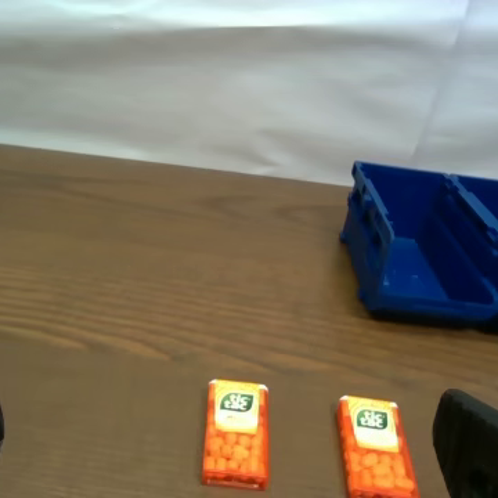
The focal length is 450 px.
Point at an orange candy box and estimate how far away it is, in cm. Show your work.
Location: (235, 447)
Edge pixels: (206, 432), (267, 436)
Size in pixels = sqrt((267 - 206)^2 + (436 - 432)^2) = 61 px
Physical size ≈ 3.6 cm
Depth = focal length * physical size / size in pixels = 450 * 3.6 / 61 = 26.6 cm
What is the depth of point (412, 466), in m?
0.269
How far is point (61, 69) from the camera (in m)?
0.571
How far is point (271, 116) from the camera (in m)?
0.566
